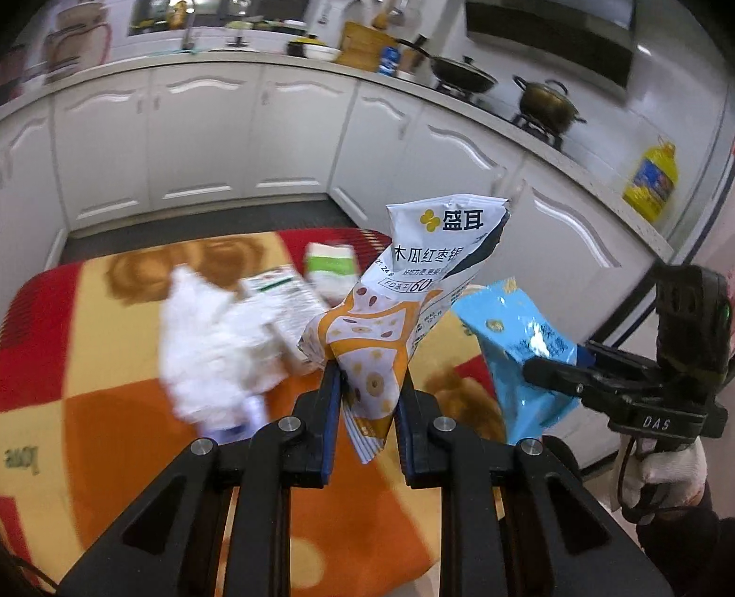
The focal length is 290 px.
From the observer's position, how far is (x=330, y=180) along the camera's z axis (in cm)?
146.3

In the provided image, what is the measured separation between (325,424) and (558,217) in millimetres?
783

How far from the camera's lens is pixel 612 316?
1.772 ft

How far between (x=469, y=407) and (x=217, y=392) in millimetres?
224

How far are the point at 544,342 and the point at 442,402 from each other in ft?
0.382

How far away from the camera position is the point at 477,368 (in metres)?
0.300

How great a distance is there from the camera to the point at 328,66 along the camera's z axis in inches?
37.76

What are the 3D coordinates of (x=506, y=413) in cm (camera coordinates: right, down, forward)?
(8.9, 7.3, 15.9)

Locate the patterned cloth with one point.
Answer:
[111, 408]

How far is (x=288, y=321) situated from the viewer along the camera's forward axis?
0.230 metres

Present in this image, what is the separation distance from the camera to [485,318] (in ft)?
0.588

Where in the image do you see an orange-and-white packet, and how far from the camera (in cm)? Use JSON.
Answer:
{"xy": [406, 300], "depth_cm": 9.8}

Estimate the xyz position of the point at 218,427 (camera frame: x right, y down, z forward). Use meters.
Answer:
(-0.101, 0.087, 0.163)

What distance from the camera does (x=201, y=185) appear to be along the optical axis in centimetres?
108.6

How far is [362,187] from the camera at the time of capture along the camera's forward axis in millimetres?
1269

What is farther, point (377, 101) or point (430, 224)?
point (377, 101)

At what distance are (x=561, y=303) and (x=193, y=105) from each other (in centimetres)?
144.0

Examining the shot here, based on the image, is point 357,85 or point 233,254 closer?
point 233,254

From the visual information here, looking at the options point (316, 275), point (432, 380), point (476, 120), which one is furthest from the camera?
point (476, 120)
